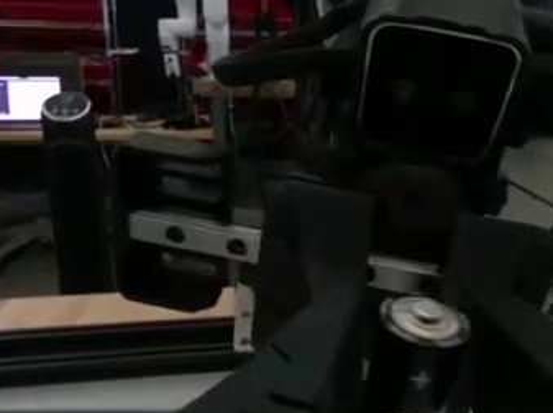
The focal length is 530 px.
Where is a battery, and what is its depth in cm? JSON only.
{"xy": [424, 333], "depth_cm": 8.7}
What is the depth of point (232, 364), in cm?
48.1
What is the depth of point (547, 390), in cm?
6.5
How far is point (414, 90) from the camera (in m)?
0.159
